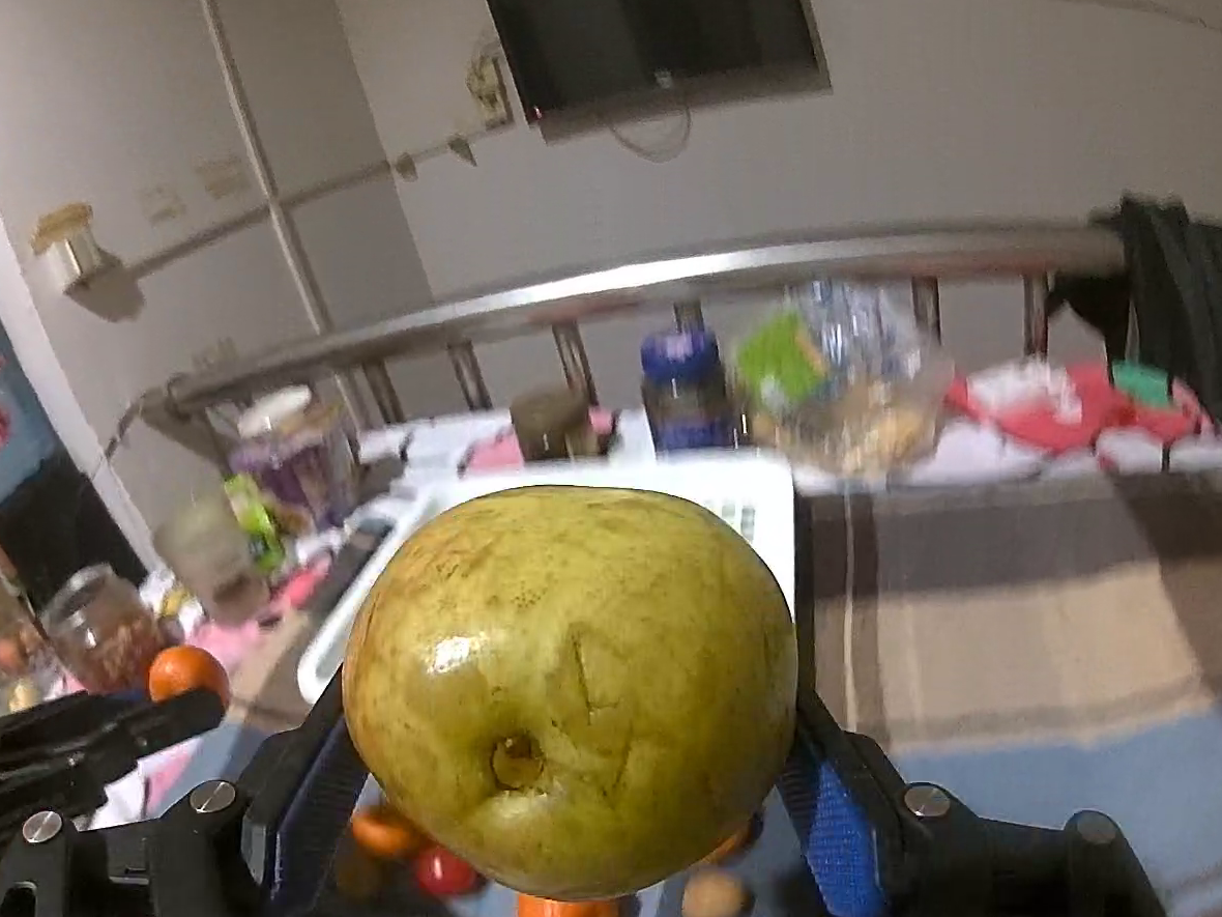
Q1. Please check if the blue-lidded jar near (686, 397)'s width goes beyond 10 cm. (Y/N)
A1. N

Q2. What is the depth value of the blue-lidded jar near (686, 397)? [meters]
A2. 0.485

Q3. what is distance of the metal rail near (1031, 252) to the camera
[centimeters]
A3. 49.1

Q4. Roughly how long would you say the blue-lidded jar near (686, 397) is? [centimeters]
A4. 9.7

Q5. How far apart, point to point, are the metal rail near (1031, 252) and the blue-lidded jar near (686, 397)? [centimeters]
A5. 43.0

